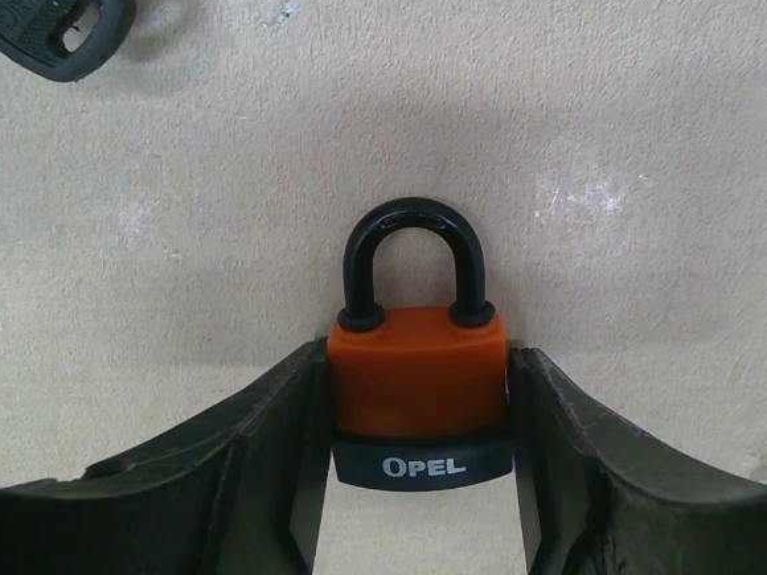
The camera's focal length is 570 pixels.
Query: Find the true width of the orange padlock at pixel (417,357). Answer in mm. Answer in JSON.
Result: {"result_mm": 41}
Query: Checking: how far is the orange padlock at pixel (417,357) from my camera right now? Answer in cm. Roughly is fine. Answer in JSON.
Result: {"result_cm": 13}
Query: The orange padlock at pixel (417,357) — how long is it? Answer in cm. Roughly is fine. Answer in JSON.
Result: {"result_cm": 7}
